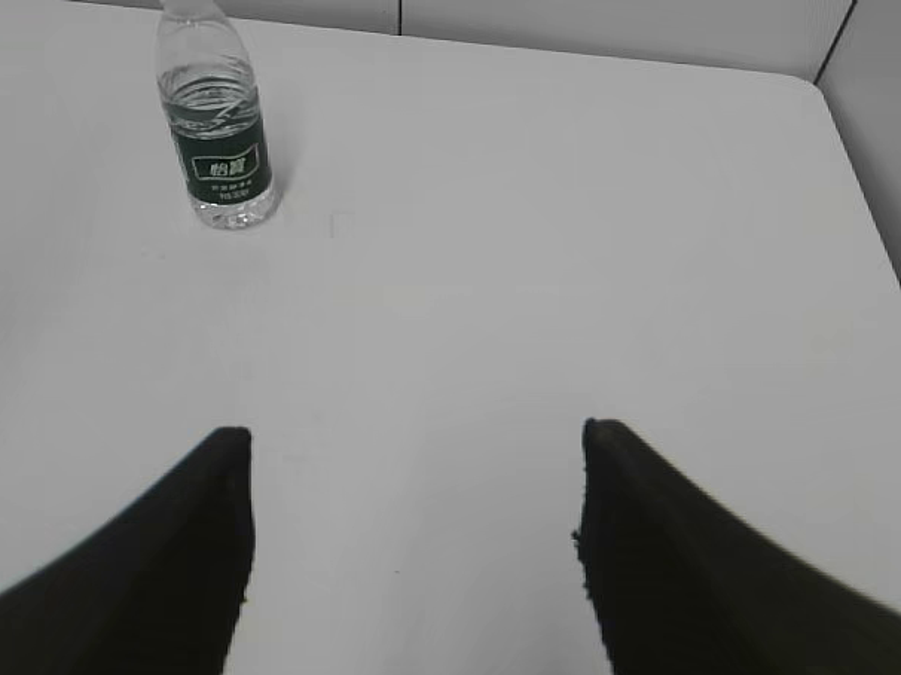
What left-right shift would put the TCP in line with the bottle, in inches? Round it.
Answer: left 5 in
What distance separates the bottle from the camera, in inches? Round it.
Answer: 16 in
